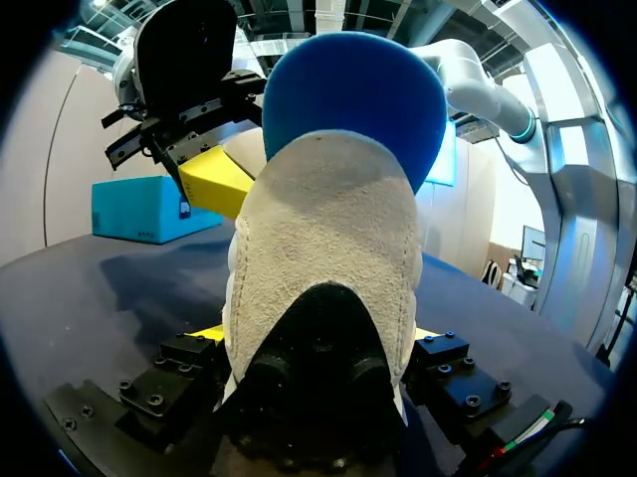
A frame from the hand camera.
the spot at pixel (215, 320)–the spot at pixel (267, 233) distance (centimetres) = 14
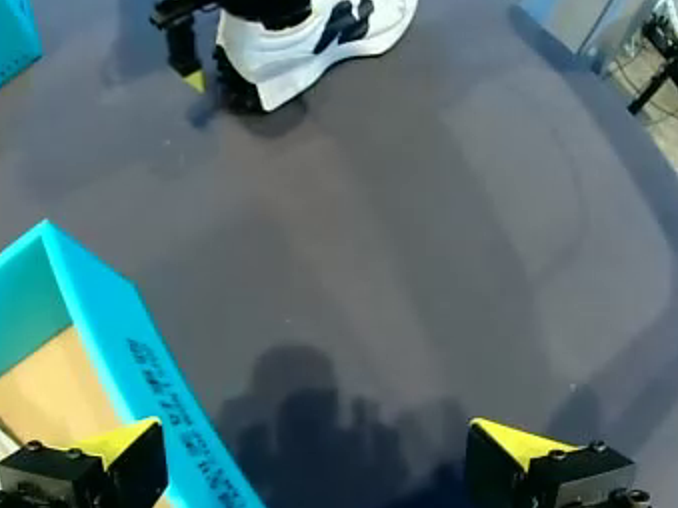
the spot at pixel (417, 13)–the spot at pixel (671, 367) distance (centimetres) = 54
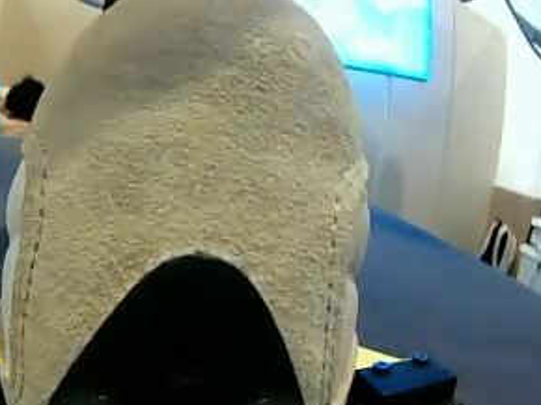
the spot at pixel (456, 34)–the spot at pixel (209, 114) distance (centimetres) = 281
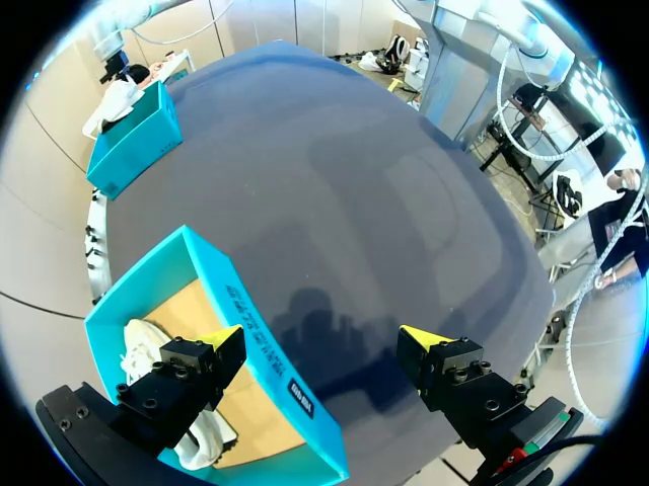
the spot at pixel (401, 194)–the spot at pixel (350, 269) distance (centimetres) = 19
